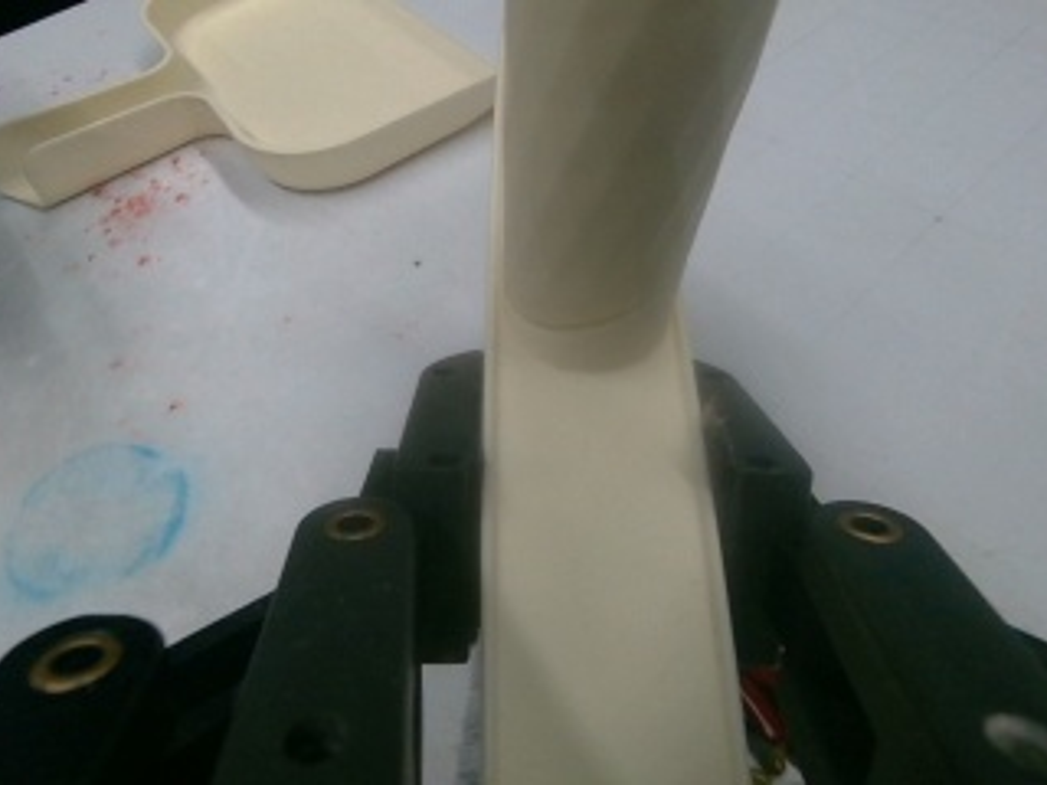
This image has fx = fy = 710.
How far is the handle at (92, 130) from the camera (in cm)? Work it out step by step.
Actual span ≈ 3.3 cm
Edge pixels: (80, 98), (110, 177)
Apparent span = √((110 − 80)² + (177 − 98)²) = 85 px
Distance from the camera = focal length × actual span ÷ apparent span = 710 × 3.3 ÷ 85 = 27.6 cm
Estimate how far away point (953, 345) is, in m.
0.19
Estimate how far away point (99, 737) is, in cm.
5.0
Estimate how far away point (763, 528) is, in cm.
7.9
